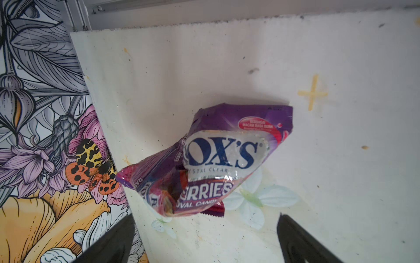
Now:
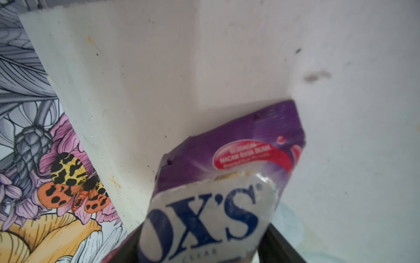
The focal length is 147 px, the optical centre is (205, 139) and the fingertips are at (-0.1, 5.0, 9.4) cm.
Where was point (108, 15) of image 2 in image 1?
[141, 36]
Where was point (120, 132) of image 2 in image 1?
[139, 115]
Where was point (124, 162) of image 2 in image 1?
[139, 141]
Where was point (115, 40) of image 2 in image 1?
[144, 51]
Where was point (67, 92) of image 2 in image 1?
[99, 87]
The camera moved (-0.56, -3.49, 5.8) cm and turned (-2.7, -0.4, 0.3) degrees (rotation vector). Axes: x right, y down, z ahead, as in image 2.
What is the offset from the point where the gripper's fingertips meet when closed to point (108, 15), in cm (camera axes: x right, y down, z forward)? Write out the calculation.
In image 1: (141, 36)
Lens distortion: small
With the camera's turn undone = (141, 36) rotated by (2.7, 0.4, -0.3) degrees = (139, 26)
Parallax in x = 139 - 108 = 31 px
Pixels from centre = 139 - 205 = -66 px
Depth = (focal length · move right - pixels from centre · move ahead) / parallax = (147 · (-0.56) - (-66) · 5.8) / 31 = (-82.32 - (-382.8)) / 31 = 300.48 / 31 = 9.7 cm
Right of the camera ≈ -6.4 cm
Down from the camera ≈ -7.7 cm
From the fingertips = (right, down, depth) - fingertips = (-6.4, -7.7, 9.7) - (-0.1, 5.0, 9.4) = (-6.3, -12.7, 0.3) cm
If I closed now, would that point be between the fingertips? no
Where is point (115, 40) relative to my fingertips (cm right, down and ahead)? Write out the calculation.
In image 1: (144, 51)
Lens distortion: small
With the camera's turn undone = (144, 51) rotated by (2.7, 0.4, -0.3) degrees = (143, 42)
Parallax in x = 143 - 115 = 28 px
Pixels from centre = 143 - 205 = -62 px
Depth = (focal length · move right - pixels from centre · move ahead) / parallax = (147 · (-0.56) - (-62) · 5.8) / 28 = (-82.32 - (-359.6)) / 28 = 277.28 / 28 = 9.9 cm
Right of the camera ≈ -6.1 cm
Down from the camera ≈ -6.3 cm
From the fingertips = (right, down, depth) - fingertips = (-6.1, -6.3, 9.9) - (-0.1, 5.0, 9.4) = (-6.0, -11.3, 0.5) cm
If I closed now, would that point be between the fingertips? no
